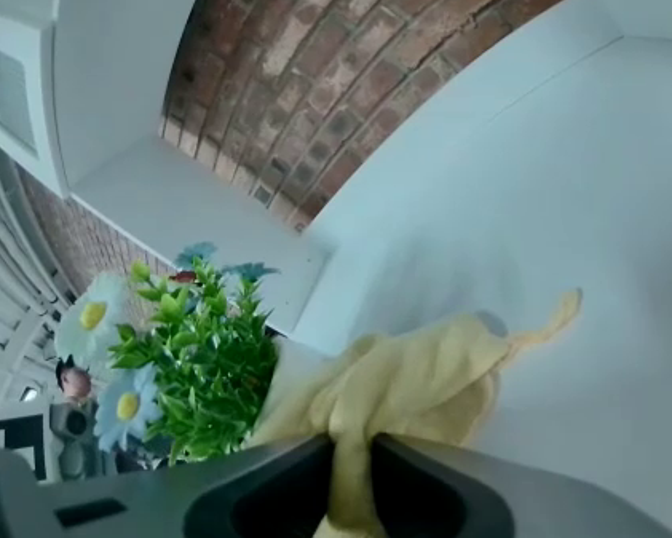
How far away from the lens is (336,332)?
29.0cm

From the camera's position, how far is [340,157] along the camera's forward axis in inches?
19.65

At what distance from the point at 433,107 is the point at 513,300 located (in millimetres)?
341

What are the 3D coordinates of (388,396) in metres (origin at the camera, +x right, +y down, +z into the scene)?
(0.025, 0.061, 0.103)

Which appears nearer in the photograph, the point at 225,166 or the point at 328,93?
the point at 328,93

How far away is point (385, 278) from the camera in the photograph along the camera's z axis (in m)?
0.273

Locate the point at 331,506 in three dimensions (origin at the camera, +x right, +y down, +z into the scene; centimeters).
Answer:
(-0.4, 10.6, 7.6)

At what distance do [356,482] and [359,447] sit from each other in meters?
0.017

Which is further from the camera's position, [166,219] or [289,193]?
[289,193]

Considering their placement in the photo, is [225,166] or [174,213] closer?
[174,213]

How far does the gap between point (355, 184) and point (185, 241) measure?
12.86 inches

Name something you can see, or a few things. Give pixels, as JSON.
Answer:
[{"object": "cloth", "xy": [422, 380]}]

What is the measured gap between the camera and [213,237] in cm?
44.1

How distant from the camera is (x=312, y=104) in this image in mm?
438

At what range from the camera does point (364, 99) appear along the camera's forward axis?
40.9 centimetres

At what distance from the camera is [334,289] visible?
0.396 meters

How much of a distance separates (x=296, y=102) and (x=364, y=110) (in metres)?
0.135

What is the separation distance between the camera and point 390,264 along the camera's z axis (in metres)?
0.284
